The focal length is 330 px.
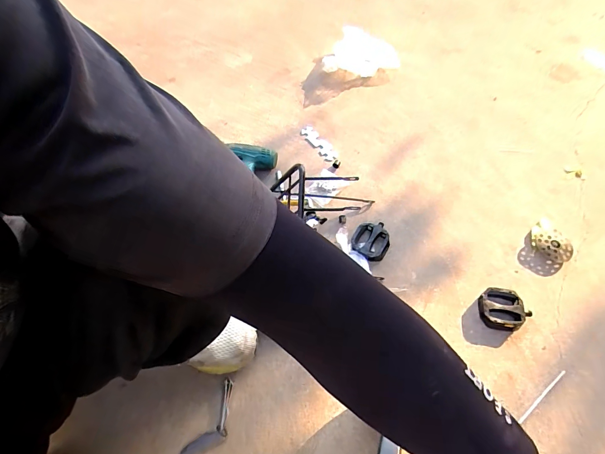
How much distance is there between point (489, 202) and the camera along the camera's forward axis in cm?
73.0

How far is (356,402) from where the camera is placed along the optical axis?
0.218 meters

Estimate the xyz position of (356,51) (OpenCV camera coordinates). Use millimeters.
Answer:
(159, -518, 968)

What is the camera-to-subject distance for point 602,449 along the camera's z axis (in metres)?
0.498

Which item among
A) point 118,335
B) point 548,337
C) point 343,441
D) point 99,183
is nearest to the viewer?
point 99,183

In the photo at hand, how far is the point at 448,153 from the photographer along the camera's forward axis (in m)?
0.810

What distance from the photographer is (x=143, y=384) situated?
0.557 metres

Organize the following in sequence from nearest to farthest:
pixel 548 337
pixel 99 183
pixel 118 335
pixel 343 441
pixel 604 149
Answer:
1. pixel 99 183
2. pixel 118 335
3. pixel 343 441
4. pixel 548 337
5. pixel 604 149

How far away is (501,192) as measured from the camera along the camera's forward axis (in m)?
0.742

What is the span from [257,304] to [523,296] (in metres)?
0.622

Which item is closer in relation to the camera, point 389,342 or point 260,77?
point 389,342

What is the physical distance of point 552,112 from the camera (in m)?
0.914

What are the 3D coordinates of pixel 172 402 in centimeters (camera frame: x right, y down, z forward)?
(-21.8, 29.4, 54.5)

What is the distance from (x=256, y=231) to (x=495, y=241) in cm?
67.1

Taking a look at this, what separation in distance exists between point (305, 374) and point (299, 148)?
1.757 ft

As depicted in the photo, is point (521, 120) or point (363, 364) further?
point (521, 120)

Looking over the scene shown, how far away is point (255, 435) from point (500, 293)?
0.508 meters

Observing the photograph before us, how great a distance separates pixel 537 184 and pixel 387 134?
1.204ft

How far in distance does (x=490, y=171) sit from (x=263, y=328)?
763 mm

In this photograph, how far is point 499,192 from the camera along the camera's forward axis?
741 millimetres

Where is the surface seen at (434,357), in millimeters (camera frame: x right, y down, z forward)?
(81, 80, 199)

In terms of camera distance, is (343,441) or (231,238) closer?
(231,238)

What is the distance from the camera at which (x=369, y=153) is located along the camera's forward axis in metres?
0.827
